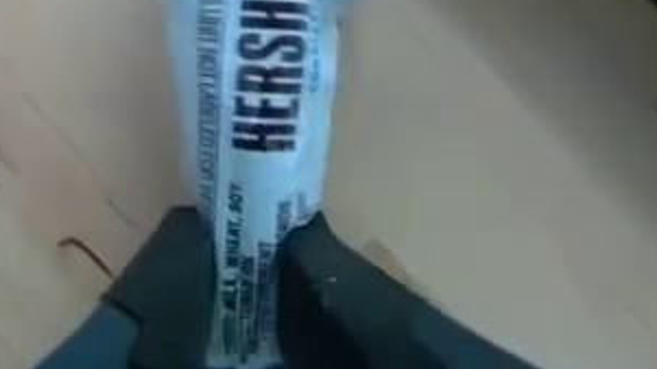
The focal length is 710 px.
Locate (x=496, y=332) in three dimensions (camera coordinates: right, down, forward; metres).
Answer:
(0.025, 0.022, 0.116)

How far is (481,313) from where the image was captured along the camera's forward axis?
11.6cm

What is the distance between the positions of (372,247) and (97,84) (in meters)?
0.051

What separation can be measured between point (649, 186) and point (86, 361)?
0.087 m

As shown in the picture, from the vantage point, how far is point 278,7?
87 mm

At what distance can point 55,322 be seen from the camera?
115 millimetres

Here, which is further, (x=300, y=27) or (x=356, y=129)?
(x=356, y=129)

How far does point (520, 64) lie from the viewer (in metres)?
0.112

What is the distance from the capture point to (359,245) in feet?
0.376

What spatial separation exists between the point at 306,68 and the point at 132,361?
0.145ft

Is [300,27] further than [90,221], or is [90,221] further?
[90,221]

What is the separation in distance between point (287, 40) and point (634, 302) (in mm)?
66

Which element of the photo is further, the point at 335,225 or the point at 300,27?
the point at 335,225

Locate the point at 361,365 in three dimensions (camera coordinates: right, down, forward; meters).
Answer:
(0.003, 0.017, 0.071)

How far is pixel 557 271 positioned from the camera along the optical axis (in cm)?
11.5

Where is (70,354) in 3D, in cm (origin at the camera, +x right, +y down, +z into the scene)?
(-2.3, 1.5, 6.2)

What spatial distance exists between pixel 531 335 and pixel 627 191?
2.6 centimetres

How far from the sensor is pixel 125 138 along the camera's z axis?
0.112 meters

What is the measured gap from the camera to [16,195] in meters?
0.112

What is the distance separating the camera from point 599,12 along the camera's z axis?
111 millimetres
